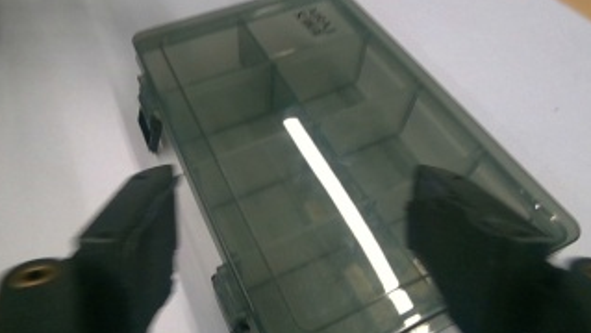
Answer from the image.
Operator: How much more distant than the box located at <332, 187> is the point at <286, 43> (inches)? No need to be exact.
Robot: 2
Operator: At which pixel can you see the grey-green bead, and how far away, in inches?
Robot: grey-green bead not visible
Operator: Depth of the point at <538, 320> from the viewer (inches)? No need to be exact.
Robot: 3
